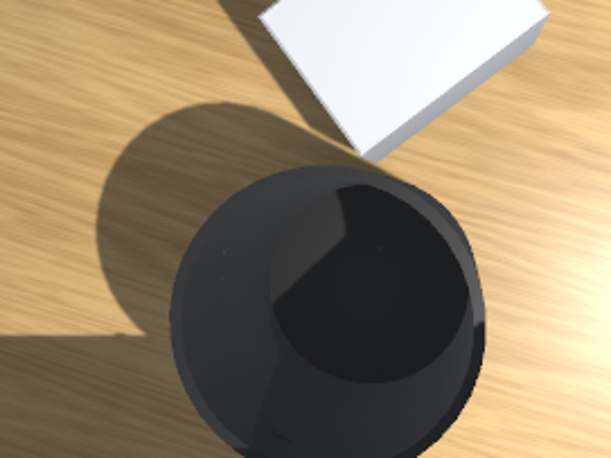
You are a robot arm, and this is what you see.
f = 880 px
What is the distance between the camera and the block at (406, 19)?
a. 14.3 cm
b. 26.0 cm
b. 26.0 cm
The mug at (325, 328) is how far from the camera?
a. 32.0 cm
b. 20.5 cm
a. 32.0 cm
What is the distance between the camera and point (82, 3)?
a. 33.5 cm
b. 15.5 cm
a. 33.5 cm
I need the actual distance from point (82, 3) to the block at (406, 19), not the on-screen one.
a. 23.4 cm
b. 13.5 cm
b. 13.5 cm
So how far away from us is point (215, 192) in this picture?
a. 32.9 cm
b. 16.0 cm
a. 32.9 cm
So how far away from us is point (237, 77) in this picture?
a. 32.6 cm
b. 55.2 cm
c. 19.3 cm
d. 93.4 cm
a. 32.6 cm
